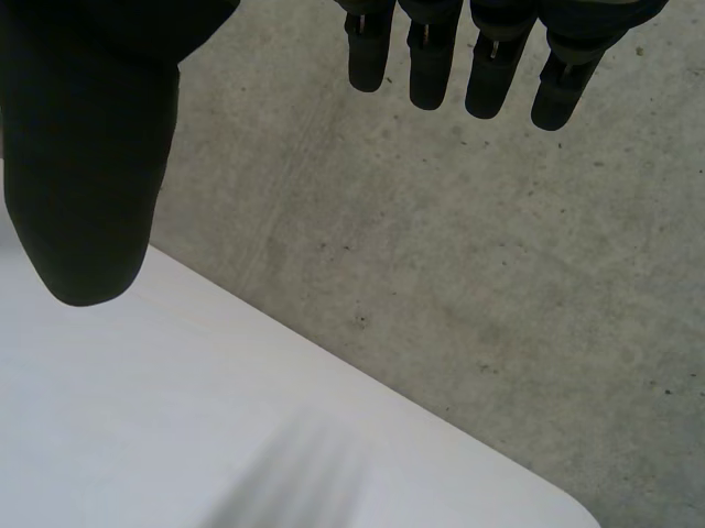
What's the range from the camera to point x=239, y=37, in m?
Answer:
I'd estimate 0.701 m.
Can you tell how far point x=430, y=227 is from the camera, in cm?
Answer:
66.3 cm.
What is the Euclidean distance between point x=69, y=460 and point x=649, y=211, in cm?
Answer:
Close to 71.1 cm.
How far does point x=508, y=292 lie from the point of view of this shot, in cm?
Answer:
It's roughly 64.7 cm from the lens.
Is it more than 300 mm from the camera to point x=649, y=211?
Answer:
yes
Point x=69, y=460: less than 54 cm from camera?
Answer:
yes
